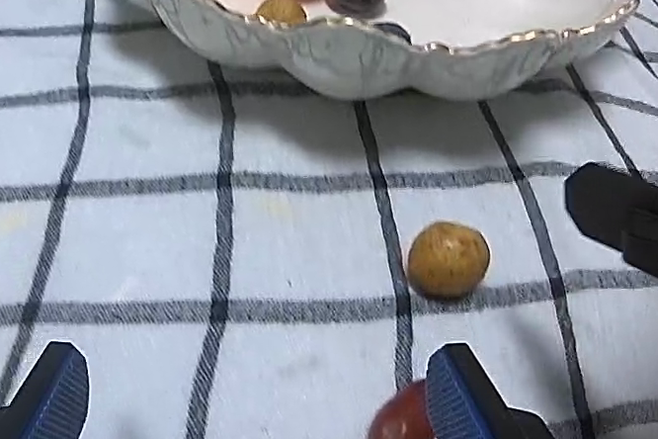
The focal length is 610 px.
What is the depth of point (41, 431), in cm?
9.2
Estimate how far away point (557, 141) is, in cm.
24.3
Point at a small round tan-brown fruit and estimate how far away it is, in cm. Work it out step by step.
Location: (448, 257)
Edges: (448, 221), (448, 298)
Size in pixels = 298 - 221 = 77 px
Physical size: about 2.5 cm
Distance from the camera = focal length * physical size / size in pixels = 610 * 2.5 / 77 = 19.8 cm
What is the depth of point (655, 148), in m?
0.239
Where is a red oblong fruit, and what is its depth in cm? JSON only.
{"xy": [398, 436], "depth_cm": 15.4}
